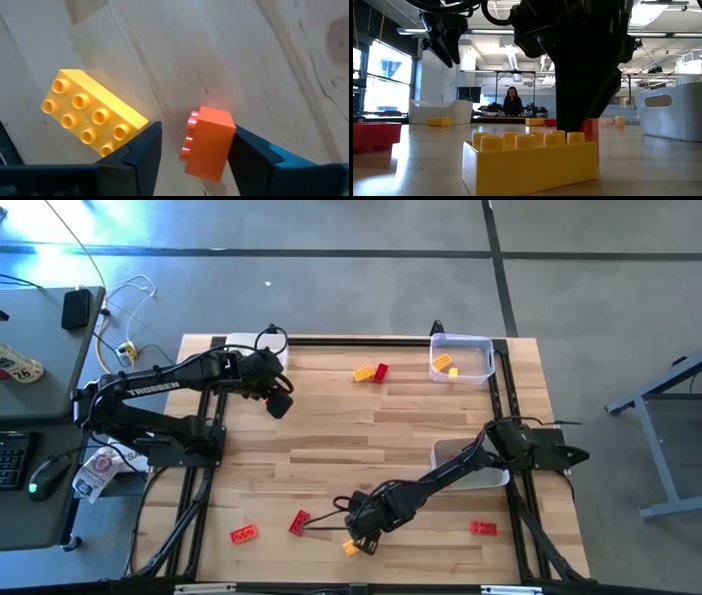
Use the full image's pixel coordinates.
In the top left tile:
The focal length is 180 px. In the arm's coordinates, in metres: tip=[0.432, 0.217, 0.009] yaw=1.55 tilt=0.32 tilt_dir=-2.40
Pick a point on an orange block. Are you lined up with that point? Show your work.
Orange block: at (210, 142)
Spot straight below the gripper: (195, 128)
Offset right in the picture ≈ 0.011 m
Offset up in the picture ≈ -0.002 m
Picture right, in the arm's axes = (cos(yaw), sin(yaw)) = (cos(1.55), sin(1.55)) = (0.021, 1.000)
Picture up, in the arm's axes = (-sin(yaw), cos(yaw)) = (-1.000, 0.021)
Move = offset right × picture right + offset up × picture up = 0.011 × (0.021, 1.000) + (-0.002) × (-1.000, 0.021) = (0.002, 0.011) m
New position = tip + move = (0.432, 0.217) + (0.002, 0.011) = (0.434, 0.228) m
Distance to move = √(0.002² + 0.011²) = 0.011 m
Lined up (within 0.02 m)? 0.011 < 0.02, so yes
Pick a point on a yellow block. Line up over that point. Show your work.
Yellow block: at (93, 119)
Spot straight below the gripper: (195, 128)
Offset right in the picture ≈ -0.060 m
Offset up in the picture ≈ 0.006 m
Picture right, in the arm's axes = (cos(yaw), sin(yaw)) = (cos(1.55), sin(1.55)) = (0.021, 1.000)
Picture up, in the arm's axes = (-sin(yaw), cos(yaw)) = (-1.000, 0.021)
Move = offset right × picture right + offset up × picture up = -0.060 × (0.021, 1.000) + 0.006 × (-1.000, 0.021) = (-0.007, -0.060) m
New position = tip + move = (0.432, 0.217) + (-0.007, -0.060) = (0.425, 0.157) m
Distance to move = √((-0.007)² + (-0.060)²) = 0.060 m
Lined up before the move (within 0.02 m)? 0.060 ≥ 0.02, so no
